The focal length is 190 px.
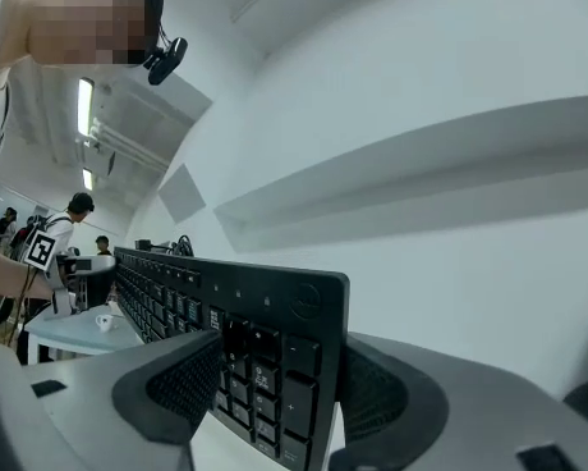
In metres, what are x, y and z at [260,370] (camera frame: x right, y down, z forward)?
(-0.018, 0.074, 0.092)

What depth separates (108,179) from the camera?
3.113 m

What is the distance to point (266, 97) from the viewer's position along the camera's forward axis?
0.854m

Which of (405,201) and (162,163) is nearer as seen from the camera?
(405,201)

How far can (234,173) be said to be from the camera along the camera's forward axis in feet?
2.398

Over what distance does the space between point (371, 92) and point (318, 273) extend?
545 millimetres

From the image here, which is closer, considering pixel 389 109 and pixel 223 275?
pixel 223 275

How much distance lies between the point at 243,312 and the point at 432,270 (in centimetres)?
41.3

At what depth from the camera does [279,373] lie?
0.088 meters

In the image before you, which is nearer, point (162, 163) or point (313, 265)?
point (313, 265)

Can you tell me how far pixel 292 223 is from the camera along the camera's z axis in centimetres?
66.1

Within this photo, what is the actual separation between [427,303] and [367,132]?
382 millimetres

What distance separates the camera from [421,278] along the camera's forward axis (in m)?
0.369

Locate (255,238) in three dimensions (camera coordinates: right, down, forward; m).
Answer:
(-0.156, 0.013, 0.760)

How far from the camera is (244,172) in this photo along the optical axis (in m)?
0.678

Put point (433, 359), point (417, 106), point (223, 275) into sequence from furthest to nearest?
point (417, 106) > point (223, 275) > point (433, 359)

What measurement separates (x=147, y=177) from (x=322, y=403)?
4.358 m

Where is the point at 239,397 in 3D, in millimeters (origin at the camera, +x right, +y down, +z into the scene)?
(-32, 101, 96)

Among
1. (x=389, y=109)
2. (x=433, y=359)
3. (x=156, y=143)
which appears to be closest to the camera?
(x=433, y=359)

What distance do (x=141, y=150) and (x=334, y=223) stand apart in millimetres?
2916

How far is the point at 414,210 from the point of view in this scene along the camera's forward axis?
1.392 feet

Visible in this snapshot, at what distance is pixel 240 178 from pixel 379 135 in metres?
0.485

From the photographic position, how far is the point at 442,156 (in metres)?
0.362
